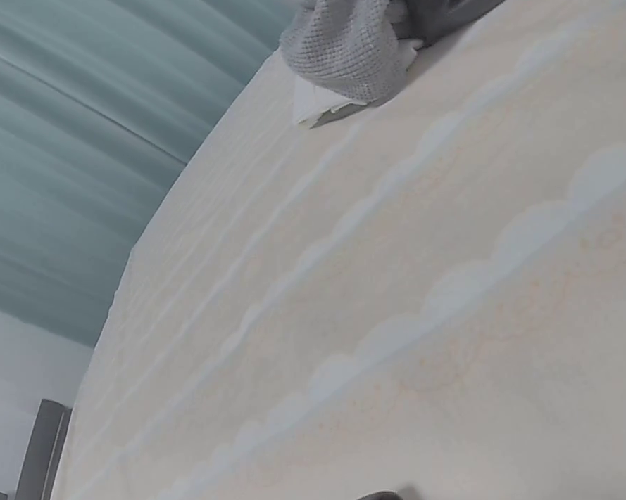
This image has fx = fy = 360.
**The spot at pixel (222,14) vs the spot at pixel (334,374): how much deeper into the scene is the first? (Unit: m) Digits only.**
1.083

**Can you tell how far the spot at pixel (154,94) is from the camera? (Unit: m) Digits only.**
1.373

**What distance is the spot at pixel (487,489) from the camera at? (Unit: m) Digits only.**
0.068

